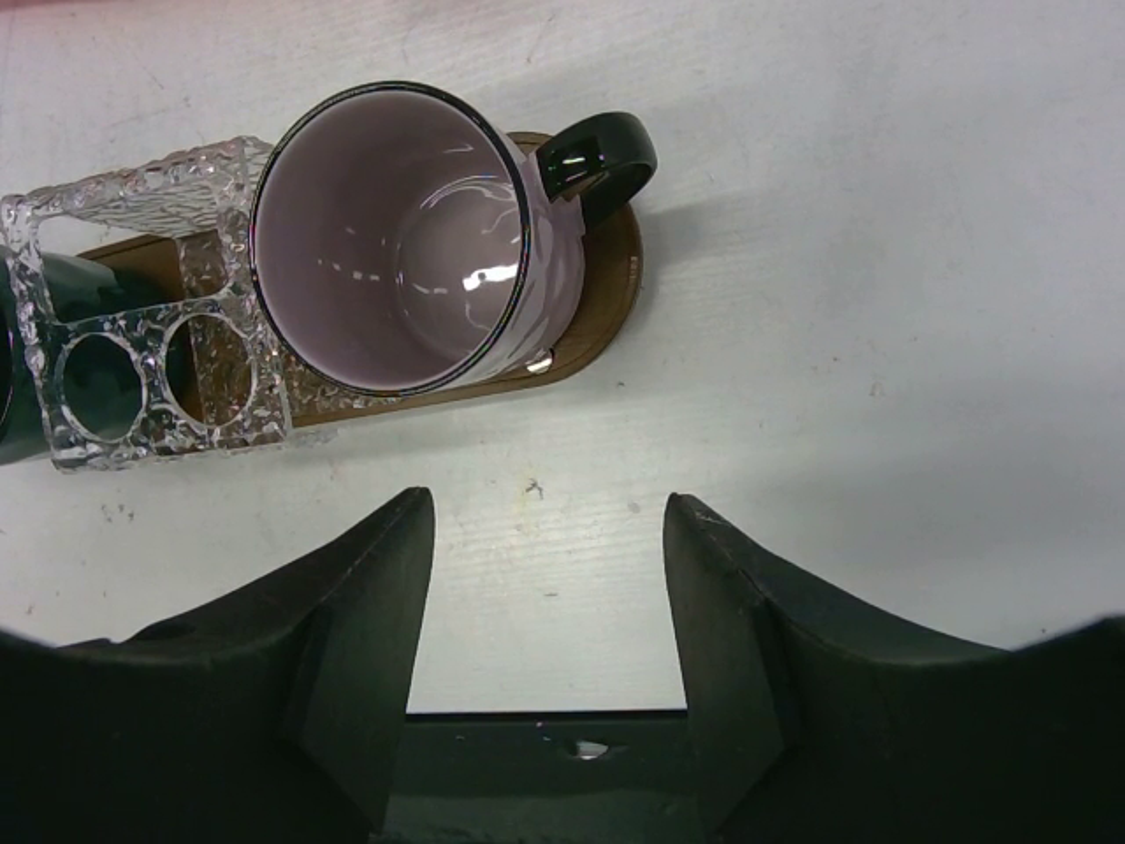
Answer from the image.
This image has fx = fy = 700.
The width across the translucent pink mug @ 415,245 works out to 104 millimeters.
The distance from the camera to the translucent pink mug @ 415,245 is 269 millimeters.
